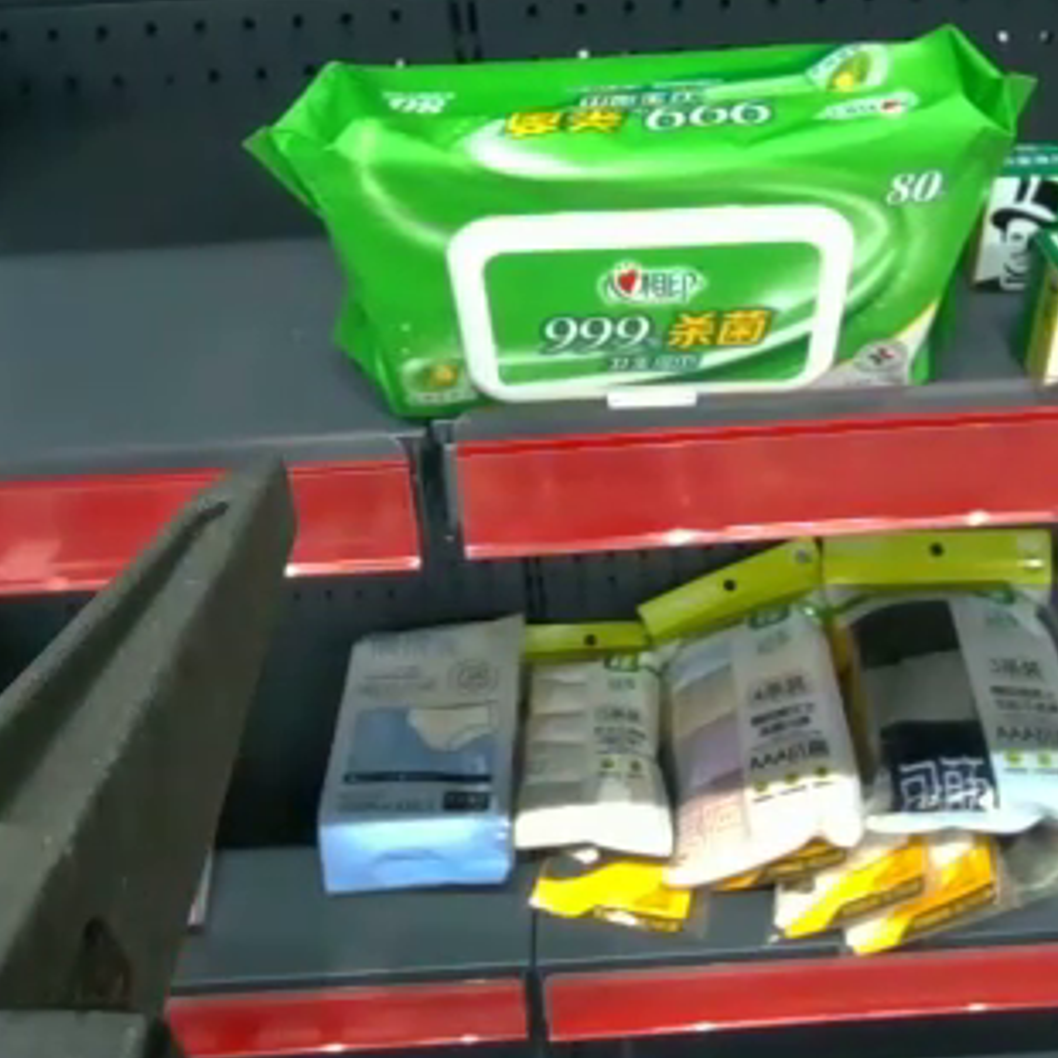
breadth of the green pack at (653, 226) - 10.5cm
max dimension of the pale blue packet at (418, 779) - 18.1cm
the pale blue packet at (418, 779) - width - 11.7cm
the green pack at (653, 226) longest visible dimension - 18.6cm
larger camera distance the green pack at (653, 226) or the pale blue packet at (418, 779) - the pale blue packet
